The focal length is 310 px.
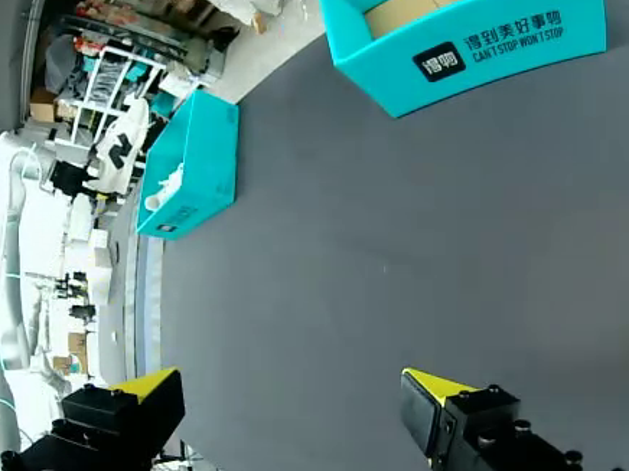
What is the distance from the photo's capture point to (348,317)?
0.417m

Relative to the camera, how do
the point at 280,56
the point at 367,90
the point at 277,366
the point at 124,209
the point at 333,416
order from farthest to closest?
the point at 280,56
the point at 124,209
the point at 277,366
the point at 333,416
the point at 367,90

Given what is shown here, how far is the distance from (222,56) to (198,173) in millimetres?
3284

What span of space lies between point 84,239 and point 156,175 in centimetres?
350.0

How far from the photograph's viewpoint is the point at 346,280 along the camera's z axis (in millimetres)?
431

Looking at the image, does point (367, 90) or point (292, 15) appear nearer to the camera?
point (367, 90)

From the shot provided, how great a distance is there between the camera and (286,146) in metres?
0.588

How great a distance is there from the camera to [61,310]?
315.1 centimetres

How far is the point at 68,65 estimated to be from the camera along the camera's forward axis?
6.907 feet

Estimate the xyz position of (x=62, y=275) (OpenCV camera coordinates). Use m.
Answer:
(-3.363, 0.457, 3.006)

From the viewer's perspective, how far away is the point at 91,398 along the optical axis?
0.189ft

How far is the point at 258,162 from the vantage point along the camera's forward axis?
644mm

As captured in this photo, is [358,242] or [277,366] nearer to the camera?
[358,242]

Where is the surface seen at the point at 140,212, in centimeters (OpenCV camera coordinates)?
(-54.2, -8.3, 83.9)

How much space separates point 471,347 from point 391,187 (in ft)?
0.762

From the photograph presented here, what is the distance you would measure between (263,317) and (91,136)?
5172 millimetres

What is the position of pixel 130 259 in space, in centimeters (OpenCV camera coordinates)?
(-96.3, 11.2, 137.9)

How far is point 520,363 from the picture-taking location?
249 mm

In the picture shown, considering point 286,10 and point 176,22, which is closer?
point 286,10

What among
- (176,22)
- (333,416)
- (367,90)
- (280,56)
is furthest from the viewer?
(176,22)

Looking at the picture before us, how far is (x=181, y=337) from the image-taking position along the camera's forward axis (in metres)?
0.785

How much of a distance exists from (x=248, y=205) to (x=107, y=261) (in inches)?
70.49

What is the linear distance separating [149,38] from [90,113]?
6.481 feet
